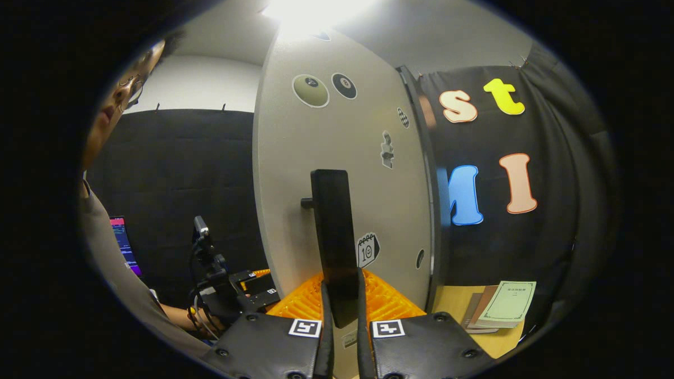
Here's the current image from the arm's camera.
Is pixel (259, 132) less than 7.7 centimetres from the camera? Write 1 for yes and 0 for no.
0

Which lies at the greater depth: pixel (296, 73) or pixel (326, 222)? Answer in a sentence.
That would be pixel (296, 73).

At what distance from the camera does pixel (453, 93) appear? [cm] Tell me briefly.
74.5 centimetres from the camera.

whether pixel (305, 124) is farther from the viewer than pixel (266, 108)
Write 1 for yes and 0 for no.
1

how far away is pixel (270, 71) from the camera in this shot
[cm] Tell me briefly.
About 12.0 centimetres from the camera.

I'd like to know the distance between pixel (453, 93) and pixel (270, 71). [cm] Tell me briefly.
Approximately 108.7 centimetres.

